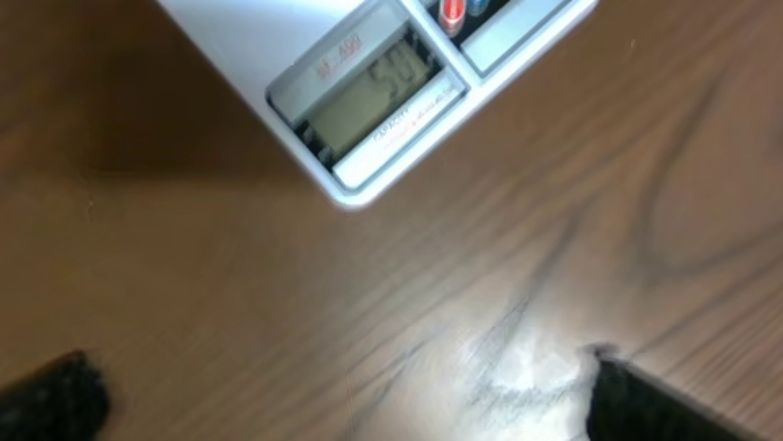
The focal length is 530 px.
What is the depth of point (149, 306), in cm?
23.6
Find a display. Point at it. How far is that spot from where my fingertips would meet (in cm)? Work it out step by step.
Where the fingertips would meet: pixel (344, 390), depth ≈ 9.5 cm
Display: pixel (395, 77), depth ≈ 21.9 cm
Forward = object depth - fingertip depth = 21.9 - 9.5 = 12.4 cm
Right of the fingertips ≈ 2.0 cm
Down from the fingertips ≈ -8.5 cm
Distance = sqrt(forward^2 + right^2 + down^2) = sqrt(12.4^2 + 2.0^2 + (-8.5)^2) = 15.2 cm
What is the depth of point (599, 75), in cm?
24.1
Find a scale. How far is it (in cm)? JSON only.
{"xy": [369, 15], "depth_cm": 21.5}
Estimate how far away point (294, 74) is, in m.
0.214
